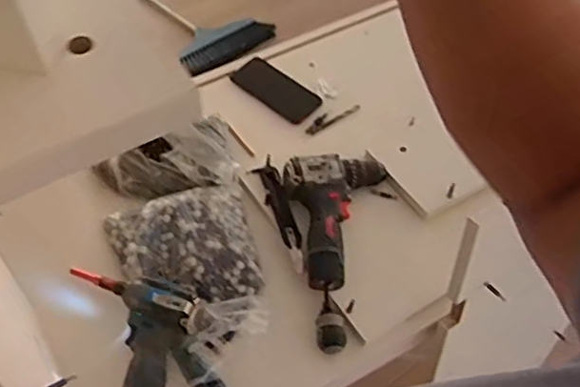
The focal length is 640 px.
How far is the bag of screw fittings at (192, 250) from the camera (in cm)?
91.8
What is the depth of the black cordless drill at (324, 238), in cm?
93.2
